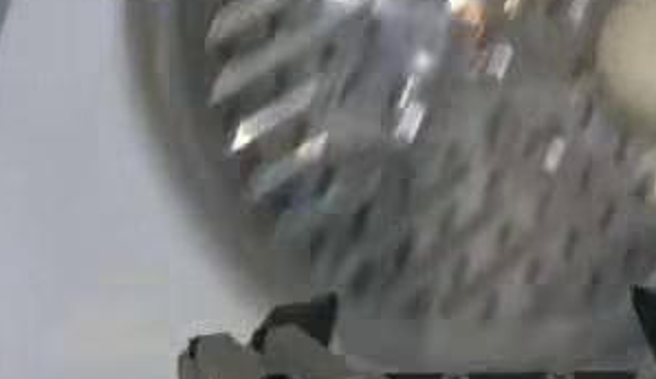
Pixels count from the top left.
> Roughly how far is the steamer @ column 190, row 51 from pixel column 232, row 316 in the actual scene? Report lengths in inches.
The distance of the steamer @ column 190, row 51 from pixel column 232, row 316 is about 7.8 inches.
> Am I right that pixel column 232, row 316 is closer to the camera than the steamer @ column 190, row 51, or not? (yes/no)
no
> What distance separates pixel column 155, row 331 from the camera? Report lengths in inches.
Looking through the camera, pixel column 155, row 331 is about 18.5 inches away.
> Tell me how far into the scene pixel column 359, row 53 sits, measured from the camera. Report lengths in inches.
Pixel column 359, row 53 appears at a camera distance of 13.3 inches.
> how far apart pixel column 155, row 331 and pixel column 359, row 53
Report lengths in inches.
From pixel column 155, row 331 to pixel column 359, row 53 it is 9.0 inches.
